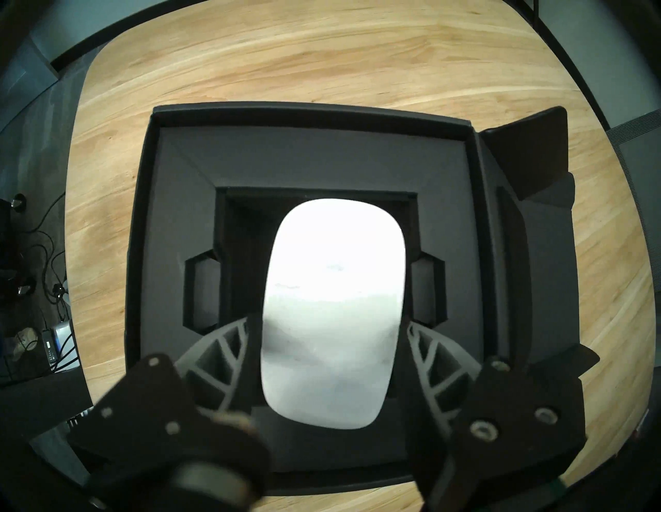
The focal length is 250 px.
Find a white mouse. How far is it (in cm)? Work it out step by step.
Pixel: (333, 297)
Edge pixels: (263, 305), (400, 320)
Size in the image = √((400 − 263)² + (320 − 305)²) = 138 px
Real size ≈ 5.7 cm
Distance = focal length × real size ÷ size in the image = 250 × 5.7 ÷ 138 = 10.3 cm
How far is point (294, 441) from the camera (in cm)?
12.6
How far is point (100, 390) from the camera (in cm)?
23.6
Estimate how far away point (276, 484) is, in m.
0.116
